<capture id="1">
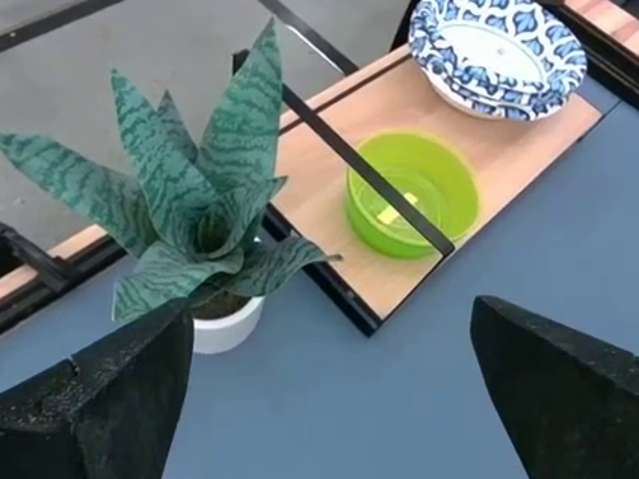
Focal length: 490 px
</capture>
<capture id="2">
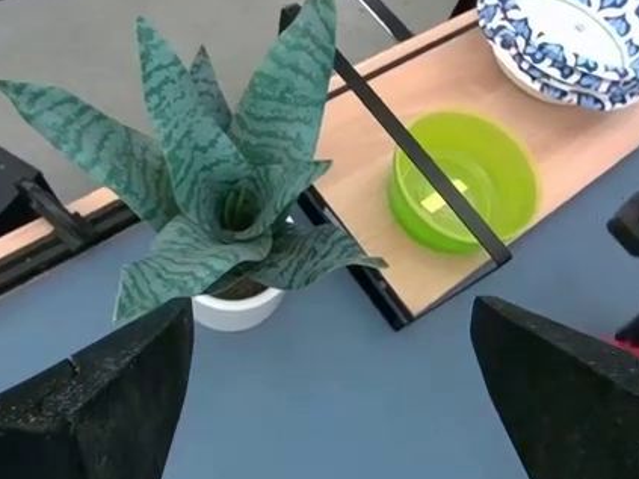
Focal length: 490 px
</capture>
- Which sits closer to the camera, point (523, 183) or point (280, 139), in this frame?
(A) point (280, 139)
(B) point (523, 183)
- A
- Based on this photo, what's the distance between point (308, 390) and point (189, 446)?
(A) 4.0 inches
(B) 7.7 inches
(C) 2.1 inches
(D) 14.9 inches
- A
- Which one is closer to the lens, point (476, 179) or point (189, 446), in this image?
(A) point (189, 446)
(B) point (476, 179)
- A
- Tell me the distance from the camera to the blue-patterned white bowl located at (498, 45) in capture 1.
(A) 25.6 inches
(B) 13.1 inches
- A
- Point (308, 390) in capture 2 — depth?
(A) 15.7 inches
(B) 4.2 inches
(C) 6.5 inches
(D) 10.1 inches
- A
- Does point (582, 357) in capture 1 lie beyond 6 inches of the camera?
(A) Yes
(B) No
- B
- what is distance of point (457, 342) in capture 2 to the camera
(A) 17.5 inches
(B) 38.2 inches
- A
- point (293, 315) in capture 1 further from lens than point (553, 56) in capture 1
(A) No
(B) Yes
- A
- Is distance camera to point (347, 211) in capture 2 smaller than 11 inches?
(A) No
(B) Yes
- A
